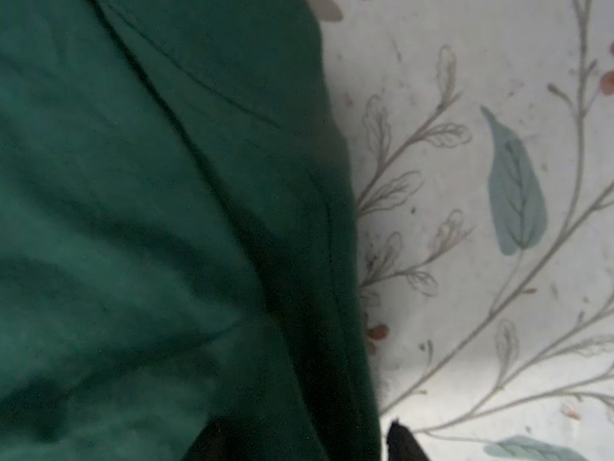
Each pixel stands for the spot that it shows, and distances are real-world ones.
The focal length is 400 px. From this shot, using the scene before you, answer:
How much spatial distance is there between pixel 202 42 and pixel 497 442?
125 mm

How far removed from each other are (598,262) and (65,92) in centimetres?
13.3

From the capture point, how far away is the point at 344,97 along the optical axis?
0.097m

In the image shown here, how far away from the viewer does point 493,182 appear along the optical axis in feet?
0.326

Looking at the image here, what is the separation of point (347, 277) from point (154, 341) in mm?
52

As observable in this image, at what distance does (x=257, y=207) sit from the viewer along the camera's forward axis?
0.100 m

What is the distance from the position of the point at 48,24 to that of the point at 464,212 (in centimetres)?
10.3

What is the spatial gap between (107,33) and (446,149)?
3.22 inches

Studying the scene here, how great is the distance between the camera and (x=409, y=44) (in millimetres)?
94

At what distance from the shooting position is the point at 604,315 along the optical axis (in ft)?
0.345

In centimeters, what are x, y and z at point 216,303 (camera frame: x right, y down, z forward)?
(-2.3, 1.7, 10.2)

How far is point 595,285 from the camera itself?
0.104 meters

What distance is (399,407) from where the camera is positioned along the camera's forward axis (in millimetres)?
115

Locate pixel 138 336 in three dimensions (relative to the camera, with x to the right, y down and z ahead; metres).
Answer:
(-0.043, 0.025, 0.105)

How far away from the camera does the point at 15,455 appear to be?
108 mm

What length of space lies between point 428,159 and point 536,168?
0.026 metres

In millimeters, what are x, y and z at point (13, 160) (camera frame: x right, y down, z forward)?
(-67, -15, 92)

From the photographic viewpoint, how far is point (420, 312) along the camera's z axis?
0.108 m
